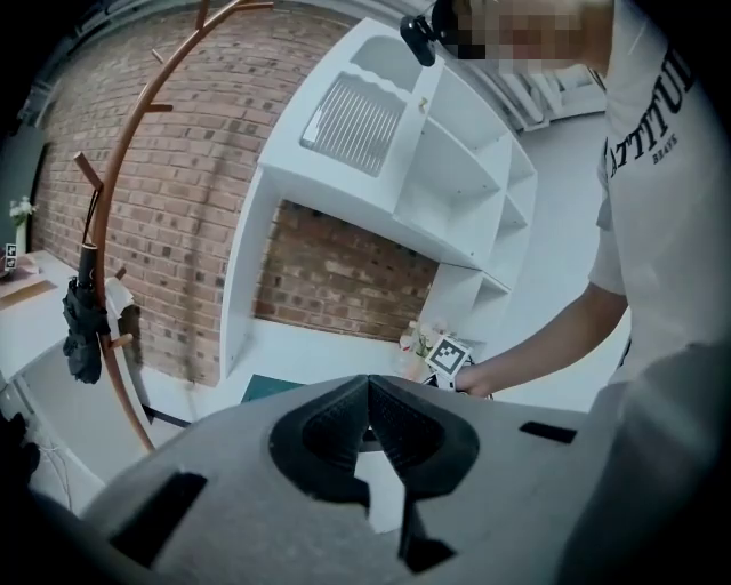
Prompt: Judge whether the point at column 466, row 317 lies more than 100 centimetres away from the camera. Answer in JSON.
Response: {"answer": false}

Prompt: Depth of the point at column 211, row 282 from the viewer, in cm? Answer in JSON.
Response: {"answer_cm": 52.5}

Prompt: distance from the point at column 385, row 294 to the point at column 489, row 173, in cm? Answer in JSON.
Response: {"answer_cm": 63.2}

